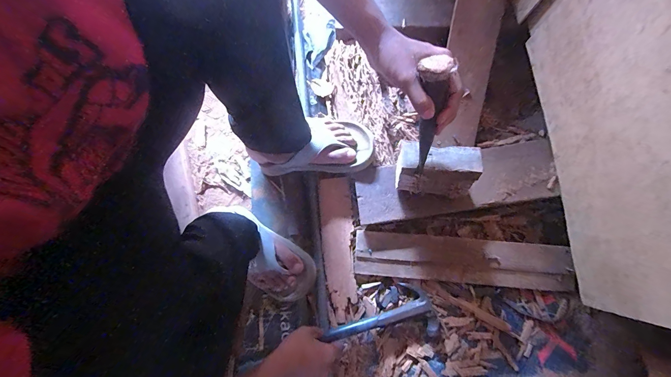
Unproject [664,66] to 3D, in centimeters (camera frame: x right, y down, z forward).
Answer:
(42.5, -15.8, 38.3)

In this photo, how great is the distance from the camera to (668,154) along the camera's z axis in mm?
383

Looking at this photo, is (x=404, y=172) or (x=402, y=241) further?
(x=402, y=241)

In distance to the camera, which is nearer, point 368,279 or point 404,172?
point 404,172

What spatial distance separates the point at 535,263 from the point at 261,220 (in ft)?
1.934

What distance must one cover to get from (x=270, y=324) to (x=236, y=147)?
440 mm

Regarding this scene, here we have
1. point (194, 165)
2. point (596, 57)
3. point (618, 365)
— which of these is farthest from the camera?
point (194, 165)

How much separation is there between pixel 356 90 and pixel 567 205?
486mm

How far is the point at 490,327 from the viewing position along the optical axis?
60.1cm

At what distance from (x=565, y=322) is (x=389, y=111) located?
1.877ft

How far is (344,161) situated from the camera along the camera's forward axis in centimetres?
63.1

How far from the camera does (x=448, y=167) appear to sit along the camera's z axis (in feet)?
1.596

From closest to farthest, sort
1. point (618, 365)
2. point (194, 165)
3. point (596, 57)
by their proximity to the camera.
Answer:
point (596, 57) < point (618, 365) < point (194, 165)

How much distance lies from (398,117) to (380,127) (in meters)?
0.078

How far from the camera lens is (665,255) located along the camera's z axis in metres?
0.401

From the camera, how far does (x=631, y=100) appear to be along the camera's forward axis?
1.409 ft

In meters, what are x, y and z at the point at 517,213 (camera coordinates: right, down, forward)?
(0.379, 0.051, 0.618)

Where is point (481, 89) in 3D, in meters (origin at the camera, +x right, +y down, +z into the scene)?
(0.328, -0.224, 0.666)

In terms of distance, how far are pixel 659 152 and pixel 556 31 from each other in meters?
0.296

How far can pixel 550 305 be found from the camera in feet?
1.965

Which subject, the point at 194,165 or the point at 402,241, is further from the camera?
the point at 194,165

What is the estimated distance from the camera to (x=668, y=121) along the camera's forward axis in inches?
15.10

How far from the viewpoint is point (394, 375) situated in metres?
0.605
